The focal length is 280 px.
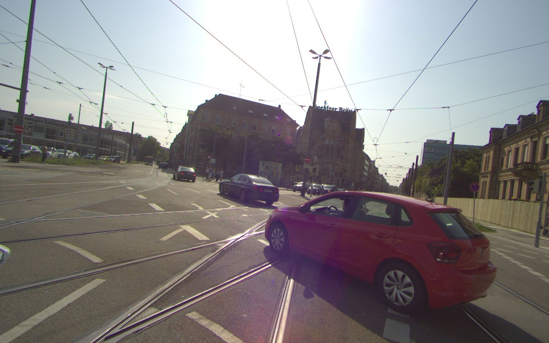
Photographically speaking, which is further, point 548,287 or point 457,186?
point 457,186

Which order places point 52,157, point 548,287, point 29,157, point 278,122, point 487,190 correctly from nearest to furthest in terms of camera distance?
point 548,287, point 29,157, point 52,157, point 487,190, point 278,122

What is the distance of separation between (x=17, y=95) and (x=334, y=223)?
26.5 meters

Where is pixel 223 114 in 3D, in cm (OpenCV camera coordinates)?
(-1250, -1477, 6702)

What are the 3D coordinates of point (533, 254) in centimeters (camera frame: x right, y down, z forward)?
(1024, 287, 1122)

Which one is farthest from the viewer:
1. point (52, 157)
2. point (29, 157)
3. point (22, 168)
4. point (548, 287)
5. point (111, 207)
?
point (52, 157)

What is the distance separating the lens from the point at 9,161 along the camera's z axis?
2093cm

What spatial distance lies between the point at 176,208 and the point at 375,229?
753 centimetres

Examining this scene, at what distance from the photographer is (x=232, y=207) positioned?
1230 centimetres

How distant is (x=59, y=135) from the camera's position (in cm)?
6435

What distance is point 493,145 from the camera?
43596mm

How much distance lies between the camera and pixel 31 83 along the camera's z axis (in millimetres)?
21383

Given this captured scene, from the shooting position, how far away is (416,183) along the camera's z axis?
52.8 metres

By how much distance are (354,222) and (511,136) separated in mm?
45510

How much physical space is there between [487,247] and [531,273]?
233 inches

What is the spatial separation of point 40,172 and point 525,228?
31.6 meters

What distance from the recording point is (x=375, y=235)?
12.8ft

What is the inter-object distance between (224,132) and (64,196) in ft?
163

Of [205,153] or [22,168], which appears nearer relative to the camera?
[22,168]

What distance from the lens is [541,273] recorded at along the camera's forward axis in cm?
744

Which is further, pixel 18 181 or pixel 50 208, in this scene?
pixel 18 181

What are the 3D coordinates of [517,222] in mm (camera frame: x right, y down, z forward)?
(17964, 3081, 20968)

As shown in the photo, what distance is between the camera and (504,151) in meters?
41.4
